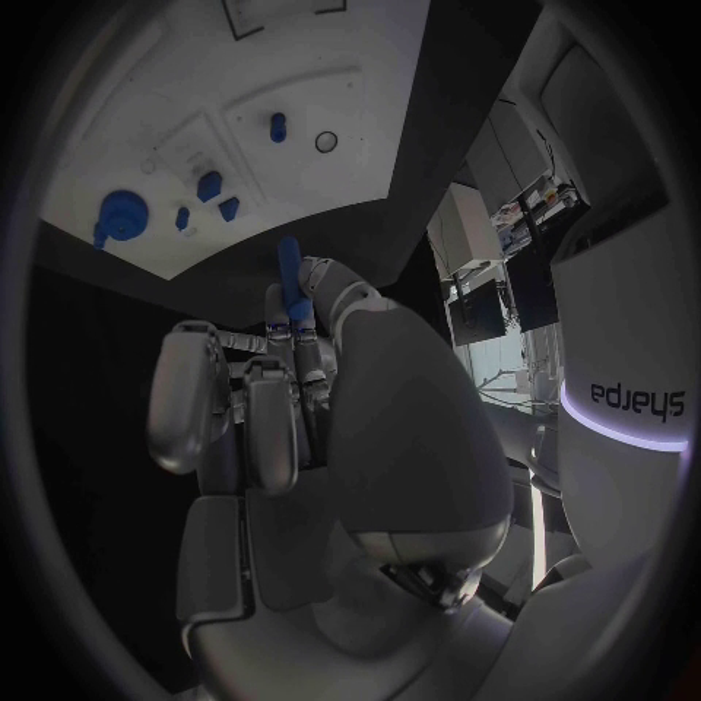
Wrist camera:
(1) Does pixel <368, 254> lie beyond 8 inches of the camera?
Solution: Yep
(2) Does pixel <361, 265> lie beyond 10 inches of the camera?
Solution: Yep
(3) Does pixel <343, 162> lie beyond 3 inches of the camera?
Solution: Yep
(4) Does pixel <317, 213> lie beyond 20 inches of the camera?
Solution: Nope
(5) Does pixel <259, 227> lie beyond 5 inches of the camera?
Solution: Yep
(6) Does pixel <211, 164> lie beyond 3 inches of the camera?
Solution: Yep
